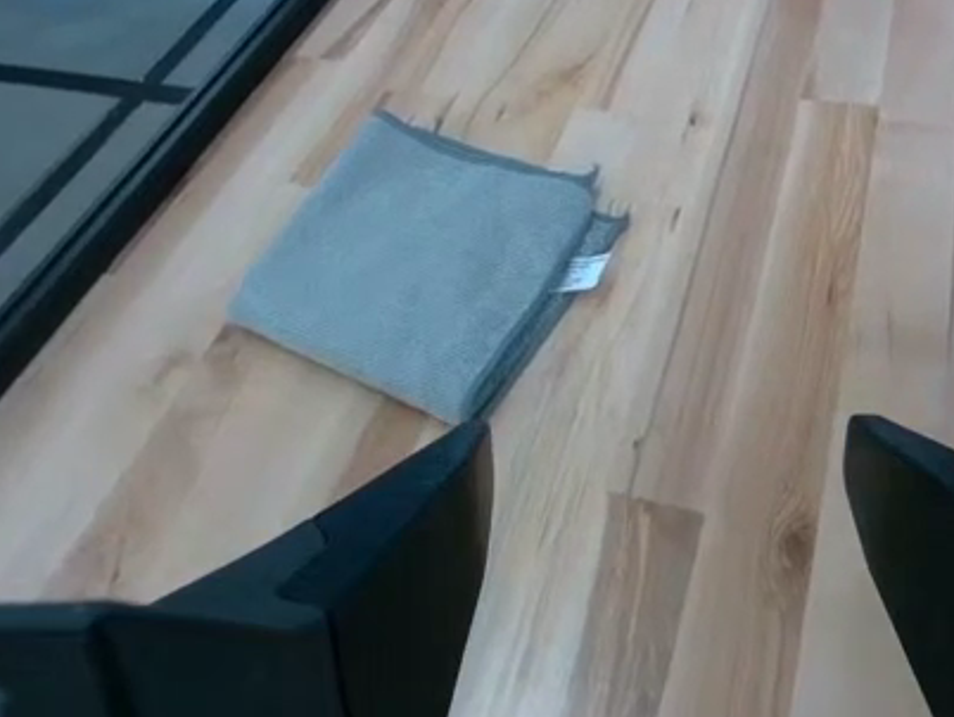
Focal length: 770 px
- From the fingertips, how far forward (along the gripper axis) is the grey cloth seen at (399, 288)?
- 27.1 cm
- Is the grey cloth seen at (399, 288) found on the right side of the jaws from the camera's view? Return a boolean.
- false
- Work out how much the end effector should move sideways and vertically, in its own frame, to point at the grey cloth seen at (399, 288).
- 10.8 cm to the left, 6.1 cm down
